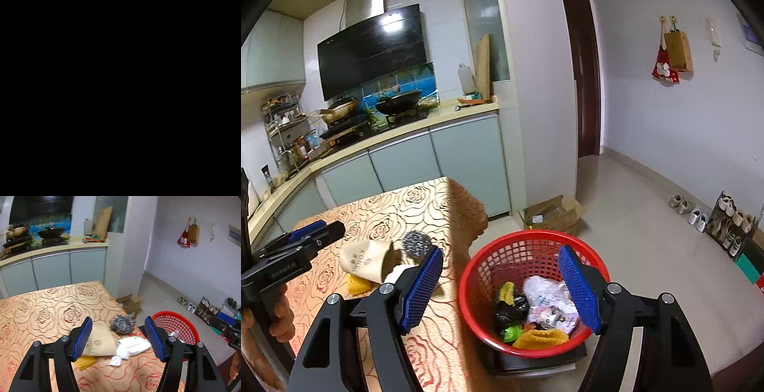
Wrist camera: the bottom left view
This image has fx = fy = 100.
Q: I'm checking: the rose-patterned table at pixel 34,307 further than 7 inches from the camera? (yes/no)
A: yes
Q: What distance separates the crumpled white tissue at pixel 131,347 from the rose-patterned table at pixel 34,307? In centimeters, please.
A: ~33.7 centimeters
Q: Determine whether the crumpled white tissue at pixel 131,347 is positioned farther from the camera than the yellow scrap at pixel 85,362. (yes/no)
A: yes
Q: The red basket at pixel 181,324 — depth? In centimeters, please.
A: ~35.4 centimeters
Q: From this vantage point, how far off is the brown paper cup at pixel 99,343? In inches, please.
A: ~7.3 inches
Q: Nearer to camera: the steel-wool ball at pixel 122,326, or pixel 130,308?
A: the steel-wool ball at pixel 122,326
